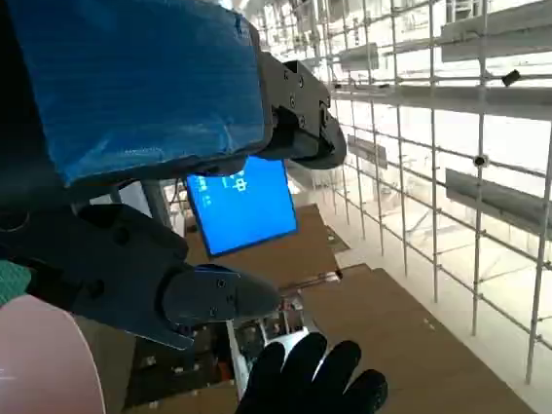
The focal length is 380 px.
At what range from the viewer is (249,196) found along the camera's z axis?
1.307 m

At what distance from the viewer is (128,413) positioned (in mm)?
2288

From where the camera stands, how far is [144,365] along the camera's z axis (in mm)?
2733

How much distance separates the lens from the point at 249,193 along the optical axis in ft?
4.279

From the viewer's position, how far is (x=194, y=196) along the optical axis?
1.266 metres

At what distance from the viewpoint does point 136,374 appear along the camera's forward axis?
2654 mm

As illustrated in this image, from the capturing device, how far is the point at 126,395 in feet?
8.126
